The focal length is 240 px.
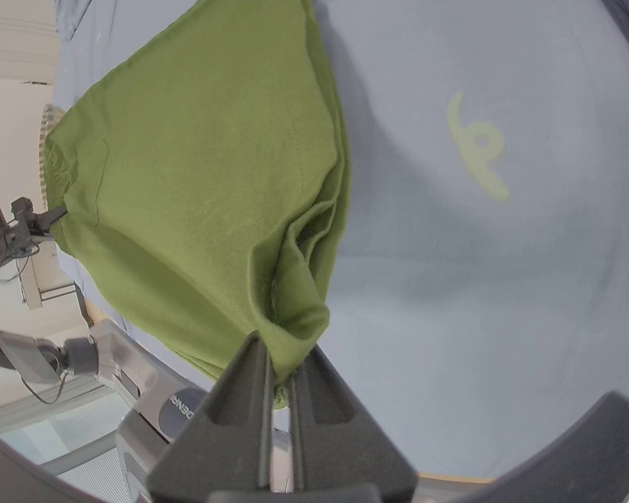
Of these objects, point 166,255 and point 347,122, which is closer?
point 347,122

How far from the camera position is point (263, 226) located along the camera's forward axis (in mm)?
137

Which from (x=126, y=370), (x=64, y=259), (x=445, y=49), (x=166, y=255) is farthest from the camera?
(x=64, y=259)

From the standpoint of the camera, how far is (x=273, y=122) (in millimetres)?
121

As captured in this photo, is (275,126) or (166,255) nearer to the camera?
(275,126)

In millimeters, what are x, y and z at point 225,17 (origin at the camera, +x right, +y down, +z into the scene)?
(-58, -167, 114)

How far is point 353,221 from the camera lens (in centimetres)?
12.8

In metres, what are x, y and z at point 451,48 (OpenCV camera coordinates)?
(0.071, -0.093, 0.083)

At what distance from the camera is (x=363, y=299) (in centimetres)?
13.6

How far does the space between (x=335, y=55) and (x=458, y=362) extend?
0.180 meters

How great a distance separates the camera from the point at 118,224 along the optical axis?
22.2cm

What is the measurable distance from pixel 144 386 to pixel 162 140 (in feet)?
1.292

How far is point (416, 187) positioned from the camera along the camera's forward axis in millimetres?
110

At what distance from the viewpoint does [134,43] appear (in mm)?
184

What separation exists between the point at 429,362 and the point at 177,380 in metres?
0.325

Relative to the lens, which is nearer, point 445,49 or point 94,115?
point 445,49

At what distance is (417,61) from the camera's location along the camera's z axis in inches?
3.63

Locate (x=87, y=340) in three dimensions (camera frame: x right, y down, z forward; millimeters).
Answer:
(-453, 210, 356)

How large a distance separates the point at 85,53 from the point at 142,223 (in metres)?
0.565

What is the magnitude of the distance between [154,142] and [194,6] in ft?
0.416

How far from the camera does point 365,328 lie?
0.456ft

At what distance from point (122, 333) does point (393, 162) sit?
1.757 ft

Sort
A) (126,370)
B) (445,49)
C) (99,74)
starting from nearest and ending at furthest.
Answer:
(445,49), (99,74), (126,370)
